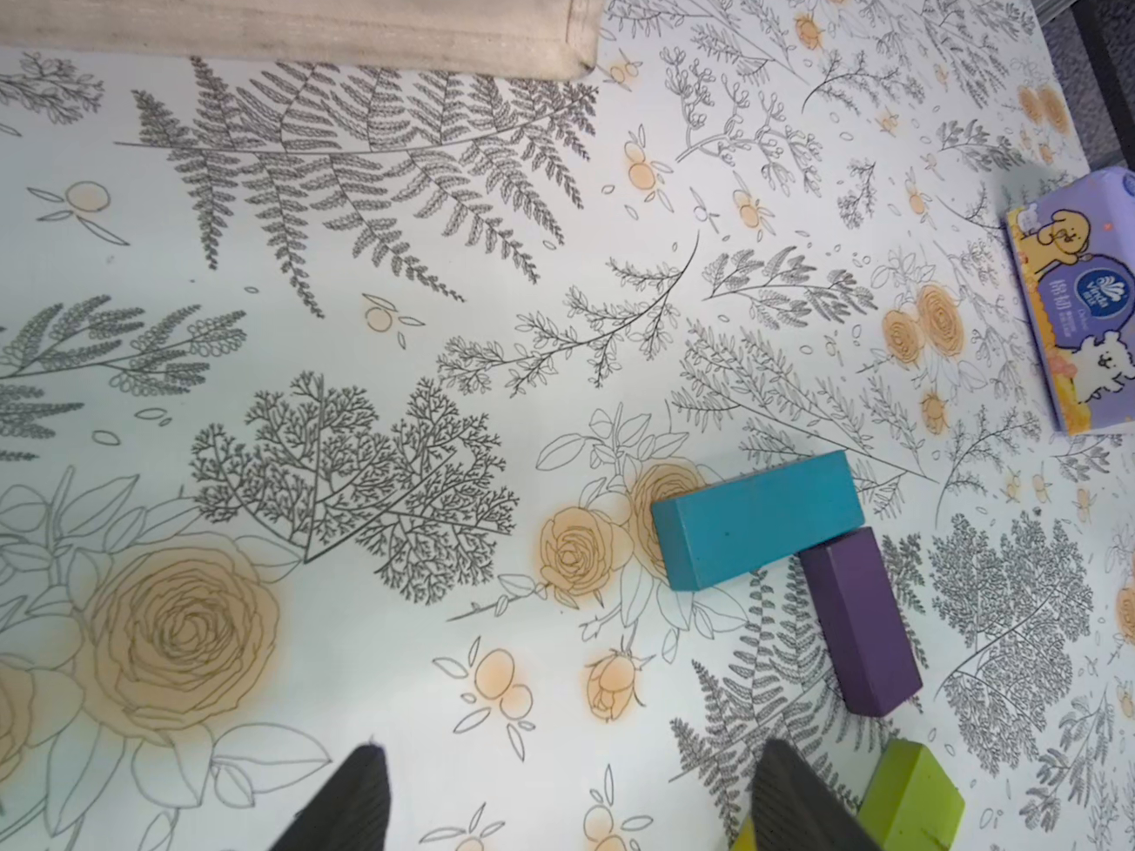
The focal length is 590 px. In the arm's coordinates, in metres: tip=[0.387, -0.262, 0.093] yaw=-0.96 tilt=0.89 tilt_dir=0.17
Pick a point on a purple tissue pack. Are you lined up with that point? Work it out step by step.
Purple tissue pack: at (1124, 316)
Spot straight below the gripper: (433, 720)
Error right in the image ~ 0.357 m
Error up in the image ~ 0.176 m
Image right, in the arm's axes = (cos(yaw), sin(yaw)) = (cos(-0.96), sin(-0.96)) = (0.574, -0.819)
Image up, in the arm's axes = (-sin(yaw), cos(yaw)) = (0.819, 0.574)
Move = error right * image right + error up * image up = 0.357 * (0.574, -0.819) + 0.176 * (0.819, 0.574) = (0.349, -0.191) m
Goal = tip + move = (0.387, -0.262) + (0.349, -0.191) = (0.736, -0.453) m
Length of the move = sqrt(0.349**2 + (-0.191)**2) = 0.398 m
Lined up (within 0.02 m)? 0.398 >= 0.02, so no
